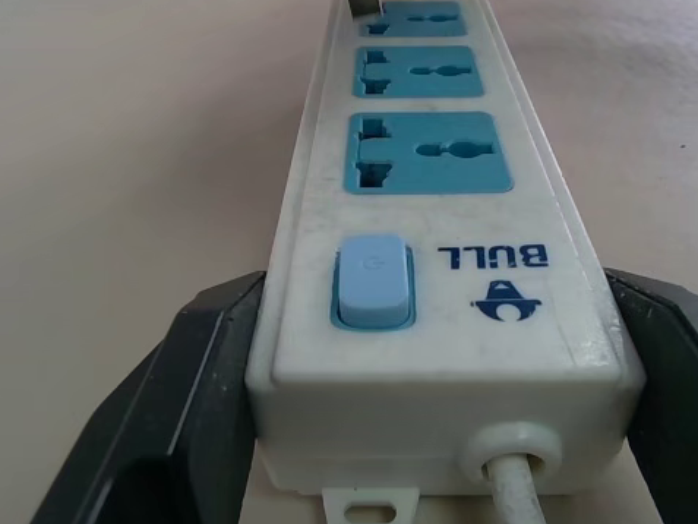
Question: What is the true 3D distance from point x=483, y=35 to point x=425, y=493? Answer in a sentence.
Answer: In the real scene, point x=483, y=35 and point x=425, y=493 are separated by 13.0 centimetres, point to point.

Question: Need the farther of point x=483, y=35 and point x=425, y=493 from the camera. Answer in a sentence.
Answer: Depth comparison of point x=483, y=35 and point x=425, y=493: the farther is point x=483, y=35.

Question: Tell me the distance from the camera to point x=316, y=473. Answer in a sentence.
Answer: The depth of point x=316, y=473 is 9.4 centimetres.

Question: Tell me how far into the scene point x=359, y=334 sits, measured from the camera. Answer in a sentence.
Answer: In this image, the depth of point x=359, y=334 is roughly 8.3 centimetres.

Question: How far back is point x=198, y=267 relative to point x=553, y=378, as seen by the camera? Answer in a sentence.
Answer: The distance from the camera to point x=198, y=267 exceeds that to point x=553, y=378 by 7.2 centimetres.

Question: How far does the camera sit from point x=455, y=277? Answer in a sentence.
Answer: The distance from the camera to point x=455, y=277 is 9.1 centimetres.

Question: Distance of point x=553, y=378 relative to point x=198, y=267? Answer in a sentence.
Answer: Going straight from point x=198, y=267 to point x=553, y=378 covers 9.9 centimetres.

